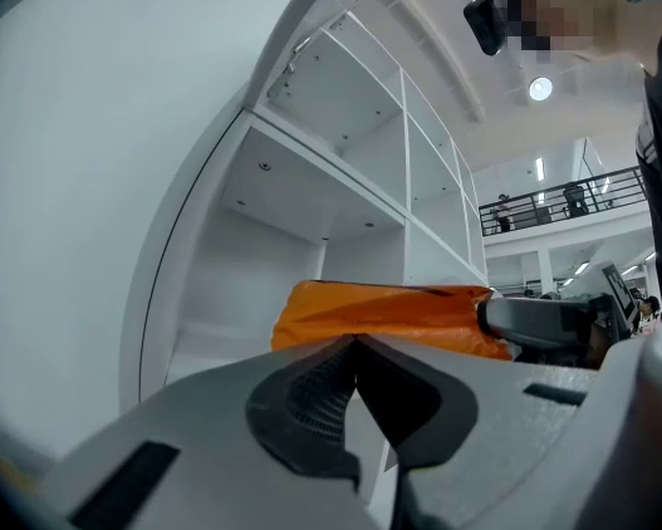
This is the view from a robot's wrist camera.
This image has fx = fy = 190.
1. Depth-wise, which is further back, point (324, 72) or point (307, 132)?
point (307, 132)
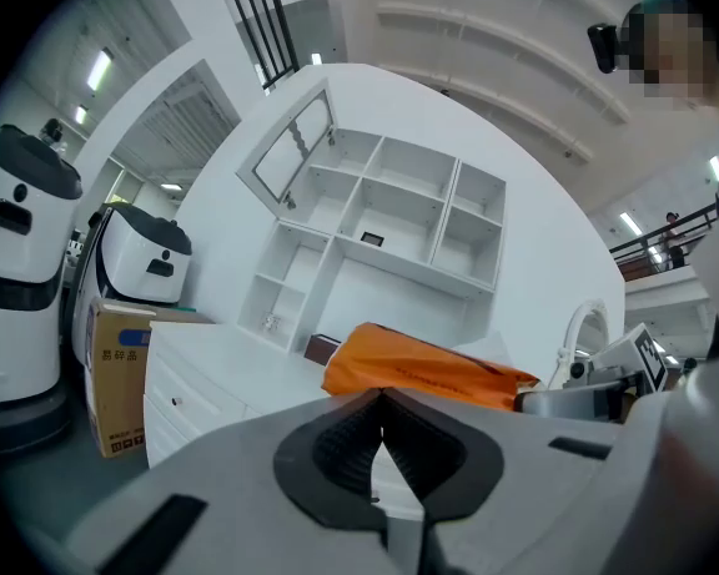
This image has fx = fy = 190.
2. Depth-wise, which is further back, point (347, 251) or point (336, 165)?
point (336, 165)
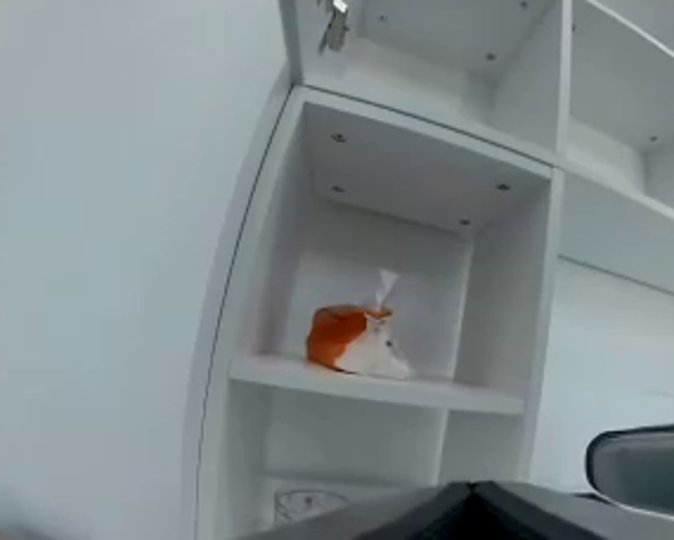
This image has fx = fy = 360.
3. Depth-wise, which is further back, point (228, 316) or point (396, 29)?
point (396, 29)
